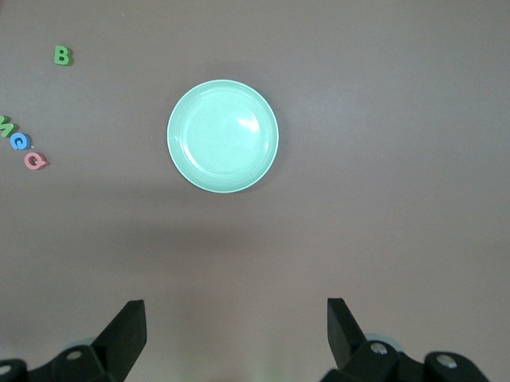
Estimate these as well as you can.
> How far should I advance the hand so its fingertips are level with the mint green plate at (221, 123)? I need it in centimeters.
Close to 41.4 centimeters.
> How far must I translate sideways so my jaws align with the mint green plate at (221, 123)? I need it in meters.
Close to 0.049 meters left.
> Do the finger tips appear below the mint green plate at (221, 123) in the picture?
Yes.
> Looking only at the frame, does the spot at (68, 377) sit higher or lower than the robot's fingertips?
In the frame, the spot at (68, 377) appears lower than the robot's fingertips.
